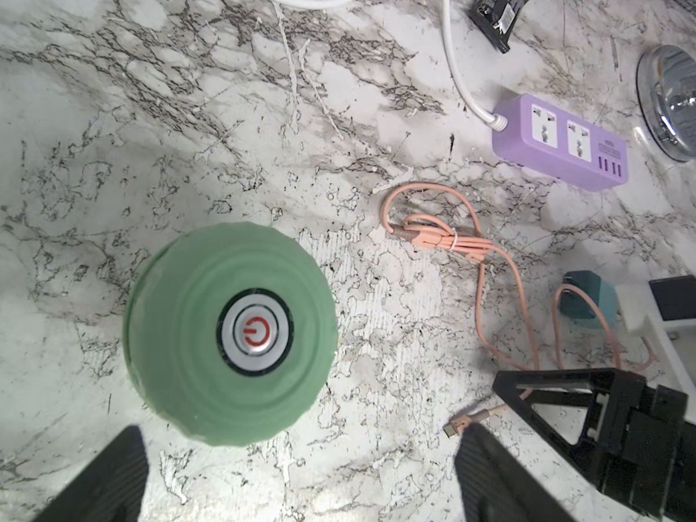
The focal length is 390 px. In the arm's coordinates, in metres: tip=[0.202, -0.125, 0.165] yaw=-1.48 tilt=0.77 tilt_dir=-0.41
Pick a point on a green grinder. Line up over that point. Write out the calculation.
Green grinder: at (231, 320)
Spot straight below the gripper: (246, 403)
Offset right in the picture: about -0.008 m
Offset up in the picture: about 0.026 m
Picture right, in the arm's axes = (cos(yaw), sin(yaw)) = (cos(-1.48), sin(-1.48)) = (0.091, -0.996)
Picture up, in the arm's axes = (-sin(yaw), cos(yaw)) = (0.996, 0.091)
Move = offset right * picture right + offset up * picture up = -0.008 * (0.091, -0.996) + 0.026 * (0.996, 0.091) = (0.025, 0.010) m
Target = tip + move = (0.202, -0.125) + (0.025, 0.010) = (0.227, -0.115) m
Length of the move = sqrt(0.025^2 + 0.010^2) = 0.027 m
Lined up already (within 0.02 m)? 0.027 >= 0.02, so no
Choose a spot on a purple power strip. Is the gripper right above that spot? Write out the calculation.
Purple power strip: at (548, 141)
Spot straight below the gripper: (246, 403)
Offset right in the picture: about 0.305 m
Offset up in the picture: about 0.163 m
Picture right, in the arm's axes = (cos(yaw), sin(yaw)) = (cos(-1.48), sin(-1.48)) = (0.091, -0.996)
Picture up, in the arm's axes = (-sin(yaw), cos(yaw)) = (0.996, 0.091)
Move = offset right * picture right + offset up * picture up = 0.305 * (0.091, -0.996) + 0.163 * (0.996, 0.091) = (0.190, -0.289) m
Target = tip + move = (0.202, -0.125) + (0.190, -0.289) = (0.392, -0.414) m
Length of the move = sqrt(0.190^2 + (-0.289)^2) = 0.346 m
Lined up (within 0.02 m)? 0.346 >= 0.02, so no
